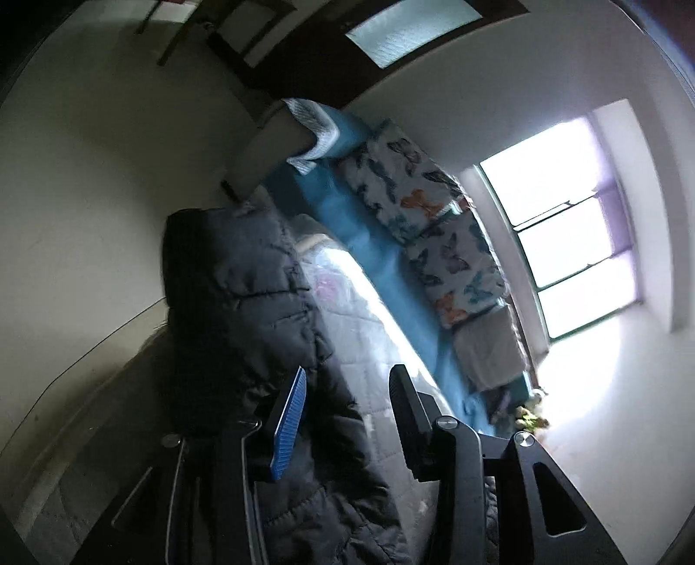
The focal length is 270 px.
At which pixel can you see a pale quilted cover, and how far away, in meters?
(374, 330), 0.381 meters

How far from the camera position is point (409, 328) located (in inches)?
53.18

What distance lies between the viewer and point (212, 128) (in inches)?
50.17

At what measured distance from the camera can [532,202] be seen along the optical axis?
2402 mm

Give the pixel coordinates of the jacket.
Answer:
(243, 296)

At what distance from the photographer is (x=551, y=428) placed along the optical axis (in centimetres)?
200.6

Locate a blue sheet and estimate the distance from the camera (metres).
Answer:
[378, 244], 1.438 metres

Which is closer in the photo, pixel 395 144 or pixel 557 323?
pixel 395 144

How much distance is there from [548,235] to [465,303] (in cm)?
192.7

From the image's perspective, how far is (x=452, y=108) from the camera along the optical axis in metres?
1.562

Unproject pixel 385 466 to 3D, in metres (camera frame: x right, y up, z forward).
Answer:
(0.047, -0.198, 0.276)

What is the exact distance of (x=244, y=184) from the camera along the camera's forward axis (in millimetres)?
1249

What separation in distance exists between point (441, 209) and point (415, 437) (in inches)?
68.82

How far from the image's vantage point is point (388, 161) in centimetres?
148.8

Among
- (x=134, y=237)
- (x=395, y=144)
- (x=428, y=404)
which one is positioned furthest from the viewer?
(x=395, y=144)

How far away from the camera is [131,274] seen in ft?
2.360

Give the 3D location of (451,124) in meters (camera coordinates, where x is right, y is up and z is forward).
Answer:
(0.823, 1.377, 1.637)

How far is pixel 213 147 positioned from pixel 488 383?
2673mm

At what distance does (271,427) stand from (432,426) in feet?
0.169
